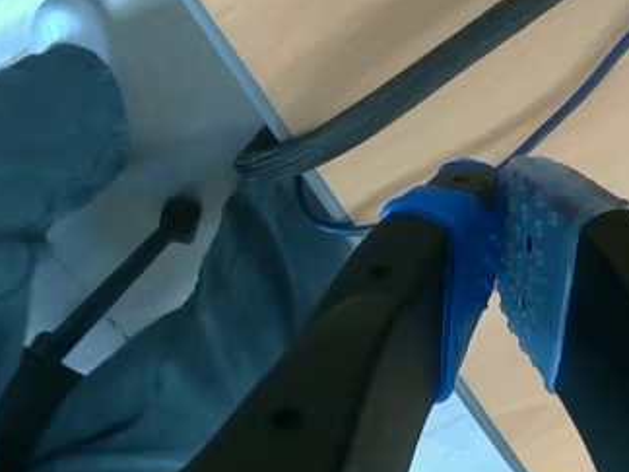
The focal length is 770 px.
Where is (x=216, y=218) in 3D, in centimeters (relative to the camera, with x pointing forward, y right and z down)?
(117.2, -14.2, -2.8)

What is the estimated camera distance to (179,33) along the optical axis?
104.1 cm

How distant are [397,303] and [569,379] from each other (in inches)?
1.46

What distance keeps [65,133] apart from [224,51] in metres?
0.60

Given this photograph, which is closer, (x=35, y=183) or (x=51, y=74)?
(x=35, y=183)

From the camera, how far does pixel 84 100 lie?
3.100ft

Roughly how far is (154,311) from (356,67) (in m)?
0.97

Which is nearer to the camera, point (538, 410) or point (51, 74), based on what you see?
point (538, 410)

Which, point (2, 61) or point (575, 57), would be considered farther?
point (2, 61)

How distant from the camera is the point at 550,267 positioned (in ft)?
0.36

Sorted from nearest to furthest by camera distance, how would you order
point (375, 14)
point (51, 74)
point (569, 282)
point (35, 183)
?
1. point (569, 282)
2. point (375, 14)
3. point (35, 183)
4. point (51, 74)

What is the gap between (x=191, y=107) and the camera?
1090 mm

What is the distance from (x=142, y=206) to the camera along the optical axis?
45.89 inches

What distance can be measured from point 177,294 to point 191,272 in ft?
0.15

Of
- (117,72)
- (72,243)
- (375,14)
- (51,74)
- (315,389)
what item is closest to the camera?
(315,389)

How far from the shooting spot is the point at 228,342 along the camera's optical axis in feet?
2.33

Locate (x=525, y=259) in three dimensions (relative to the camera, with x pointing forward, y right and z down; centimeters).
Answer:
(11.9, 3.3, 0.4)

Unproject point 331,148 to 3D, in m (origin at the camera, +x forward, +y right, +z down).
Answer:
(0.341, 0.008, -0.039)

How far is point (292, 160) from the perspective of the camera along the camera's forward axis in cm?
35.0

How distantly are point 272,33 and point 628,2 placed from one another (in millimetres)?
159

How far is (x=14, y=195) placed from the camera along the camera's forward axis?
781 mm

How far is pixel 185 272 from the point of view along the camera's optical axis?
1.22 meters

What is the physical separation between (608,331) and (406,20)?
25.9 centimetres
